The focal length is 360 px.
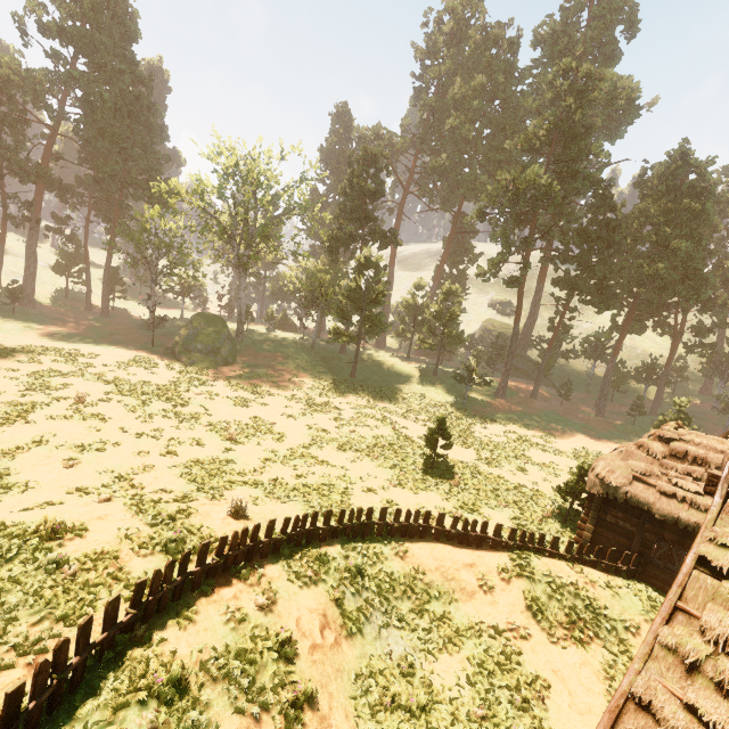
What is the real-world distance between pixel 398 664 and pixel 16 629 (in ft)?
31.1

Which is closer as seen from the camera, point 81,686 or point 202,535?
point 81,686

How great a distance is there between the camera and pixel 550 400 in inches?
1855

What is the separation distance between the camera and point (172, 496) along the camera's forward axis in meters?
13.9

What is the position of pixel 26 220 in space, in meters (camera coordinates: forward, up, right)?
(40.75, 16.11, -37.76)

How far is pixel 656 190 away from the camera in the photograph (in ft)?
136

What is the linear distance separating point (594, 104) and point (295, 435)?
44020 mm

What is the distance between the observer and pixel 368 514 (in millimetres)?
14328

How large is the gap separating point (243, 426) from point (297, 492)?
360 inches

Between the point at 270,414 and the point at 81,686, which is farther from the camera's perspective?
the point at 270,414

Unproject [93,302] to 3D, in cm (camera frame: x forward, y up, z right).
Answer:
(5350, 911, -3971)

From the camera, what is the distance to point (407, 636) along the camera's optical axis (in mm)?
11891

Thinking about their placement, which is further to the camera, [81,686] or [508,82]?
[508,82]

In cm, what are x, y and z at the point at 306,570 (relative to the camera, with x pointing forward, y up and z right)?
(1209, -682, -191)

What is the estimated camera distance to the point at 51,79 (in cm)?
3959

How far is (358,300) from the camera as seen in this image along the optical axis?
39.7 meters

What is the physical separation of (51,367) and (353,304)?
85.9ft

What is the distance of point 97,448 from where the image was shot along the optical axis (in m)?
16.9

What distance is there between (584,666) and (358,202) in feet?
140

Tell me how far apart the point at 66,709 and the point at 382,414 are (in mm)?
26535

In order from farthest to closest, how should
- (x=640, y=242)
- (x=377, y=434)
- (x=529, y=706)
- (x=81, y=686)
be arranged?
(x=640, y=242)
(x=377, y=434)
(x=529, y=706)
(x=81, y=686)

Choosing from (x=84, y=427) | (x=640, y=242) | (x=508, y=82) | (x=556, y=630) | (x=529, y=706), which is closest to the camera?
(x=529, y=706)

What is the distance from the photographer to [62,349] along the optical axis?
30.5 meters
